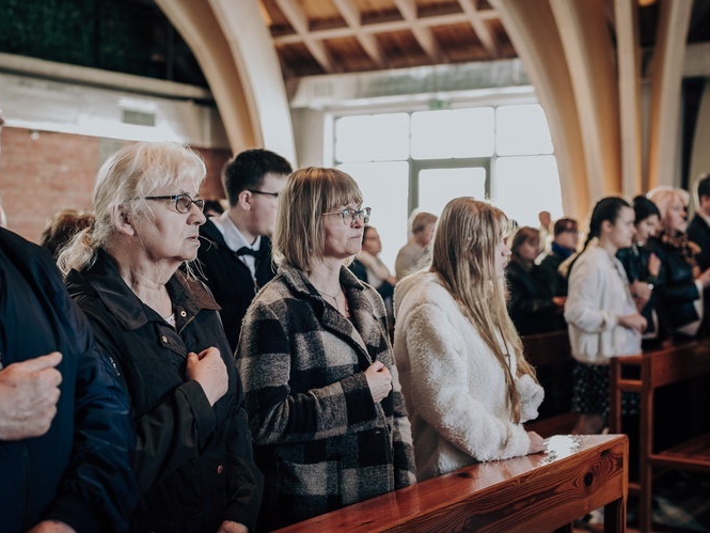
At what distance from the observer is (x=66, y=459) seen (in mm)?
1635

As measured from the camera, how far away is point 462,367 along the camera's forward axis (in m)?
2.76

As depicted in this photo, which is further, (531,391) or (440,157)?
(440,157)

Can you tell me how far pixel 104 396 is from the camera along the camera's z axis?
1729 millimetres

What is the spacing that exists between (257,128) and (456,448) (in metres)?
9.66

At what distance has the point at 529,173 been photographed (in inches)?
502

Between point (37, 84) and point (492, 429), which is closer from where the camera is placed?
point (492, 429)

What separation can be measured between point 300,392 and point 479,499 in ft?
1.78

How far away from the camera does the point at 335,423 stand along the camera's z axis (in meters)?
2.37

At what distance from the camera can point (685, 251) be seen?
5835 millimetres

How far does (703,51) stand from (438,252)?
8889 mm

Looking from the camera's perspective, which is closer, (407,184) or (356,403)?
(356,403)

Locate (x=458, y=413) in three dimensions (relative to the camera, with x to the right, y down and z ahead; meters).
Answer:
(0.31, 0.44, 2.70)

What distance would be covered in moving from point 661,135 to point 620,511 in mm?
8092

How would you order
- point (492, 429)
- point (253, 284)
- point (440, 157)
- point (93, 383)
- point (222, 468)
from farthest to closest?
point (440, 157) → point (253, 284) → point (492, 429) → point (222, 468) → point (93, 383)

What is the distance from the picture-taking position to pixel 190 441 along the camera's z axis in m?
1.89

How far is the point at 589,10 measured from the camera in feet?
33.8

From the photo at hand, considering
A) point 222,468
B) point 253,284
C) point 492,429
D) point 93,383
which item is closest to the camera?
point 93,383

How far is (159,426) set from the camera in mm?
1848

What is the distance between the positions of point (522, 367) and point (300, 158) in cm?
1140

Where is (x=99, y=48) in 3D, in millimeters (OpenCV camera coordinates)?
(-3456, -2950, 12263)

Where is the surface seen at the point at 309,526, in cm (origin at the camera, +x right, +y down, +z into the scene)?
(-11, 60, 210)

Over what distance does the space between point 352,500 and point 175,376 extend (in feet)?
2.29
